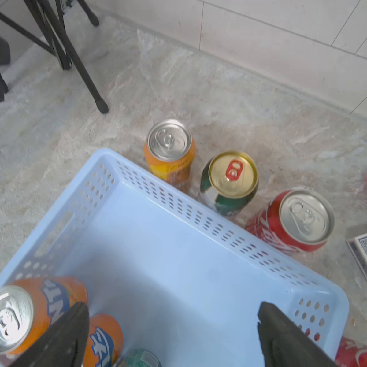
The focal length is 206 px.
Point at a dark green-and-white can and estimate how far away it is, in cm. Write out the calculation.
Position in the image: (229, 184)
Edges: (206, 203), (252, 159)
Span in pixels = √((252 − 206)² + (203 − 159)²) = 64 px
Actual span ≈ 7.1 cm
Distance from the camera = focal length × actual span ÷ span in pixels = 206 × 7.1 ÷ 64 = 22.9 cm
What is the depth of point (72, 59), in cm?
34.9
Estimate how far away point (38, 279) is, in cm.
22.6
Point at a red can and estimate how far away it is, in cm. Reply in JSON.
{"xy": [298, 223], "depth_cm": 21.2}
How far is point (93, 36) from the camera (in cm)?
50.1
